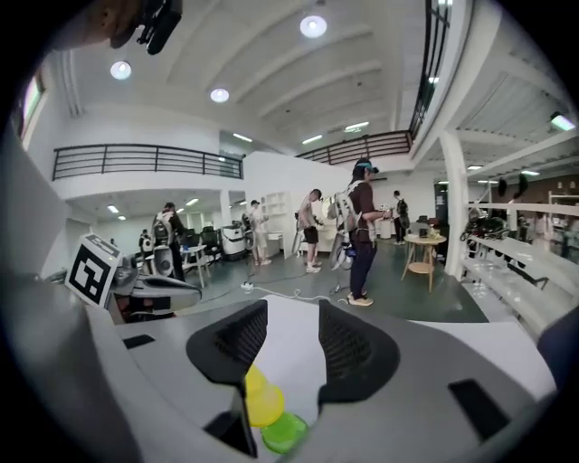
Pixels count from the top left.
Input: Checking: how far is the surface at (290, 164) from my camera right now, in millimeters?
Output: 3759 millimeters.
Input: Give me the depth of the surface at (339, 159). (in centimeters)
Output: 454.5 centimeters.
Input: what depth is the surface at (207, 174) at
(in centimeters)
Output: 379.3 centimeters.
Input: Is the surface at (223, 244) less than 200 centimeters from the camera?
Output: No.
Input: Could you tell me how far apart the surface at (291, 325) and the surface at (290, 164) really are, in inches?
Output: 159.9 inches.
